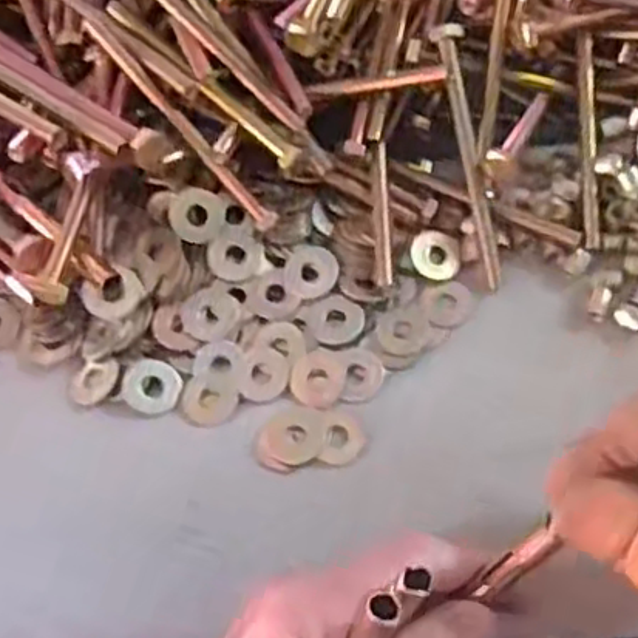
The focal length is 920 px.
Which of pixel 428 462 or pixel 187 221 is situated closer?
pixel 428 462

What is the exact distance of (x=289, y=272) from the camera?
14.77 inches

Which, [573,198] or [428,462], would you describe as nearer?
[428,462]

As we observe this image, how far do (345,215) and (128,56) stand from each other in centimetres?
10.4

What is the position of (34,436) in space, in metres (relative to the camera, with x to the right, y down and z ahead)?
(-0.107, 0.045, 0.362)

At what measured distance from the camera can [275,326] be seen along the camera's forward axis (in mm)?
365

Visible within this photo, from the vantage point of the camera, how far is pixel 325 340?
0.362 meters

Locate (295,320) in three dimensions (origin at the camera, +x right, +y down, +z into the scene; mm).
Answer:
(-9, 1, 365)

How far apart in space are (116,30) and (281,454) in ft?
0.596

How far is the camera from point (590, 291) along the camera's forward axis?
358mm

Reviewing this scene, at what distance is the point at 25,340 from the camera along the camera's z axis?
1.272ft

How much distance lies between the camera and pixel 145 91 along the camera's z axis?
378mm

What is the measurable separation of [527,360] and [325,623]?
14.0 cm

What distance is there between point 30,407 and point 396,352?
0.144 m

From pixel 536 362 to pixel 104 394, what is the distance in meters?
0.167

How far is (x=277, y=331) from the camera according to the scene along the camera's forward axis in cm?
36.5

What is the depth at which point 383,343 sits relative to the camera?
36.1 centimetres

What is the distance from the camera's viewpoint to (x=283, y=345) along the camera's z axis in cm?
36.2

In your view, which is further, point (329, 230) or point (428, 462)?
point (329, 230)

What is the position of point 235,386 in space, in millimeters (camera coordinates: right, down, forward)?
(-32, 27, 361)

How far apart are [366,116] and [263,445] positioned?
0.139 meters
